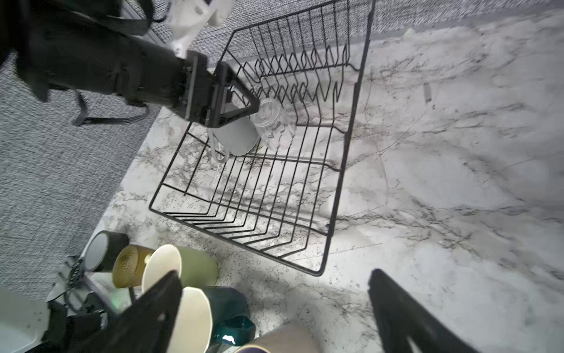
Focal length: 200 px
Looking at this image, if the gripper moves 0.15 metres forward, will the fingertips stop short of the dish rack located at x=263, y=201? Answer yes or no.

yes

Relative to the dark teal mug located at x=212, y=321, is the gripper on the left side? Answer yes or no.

no

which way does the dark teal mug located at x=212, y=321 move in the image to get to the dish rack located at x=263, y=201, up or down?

up

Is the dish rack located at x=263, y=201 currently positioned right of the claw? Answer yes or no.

no

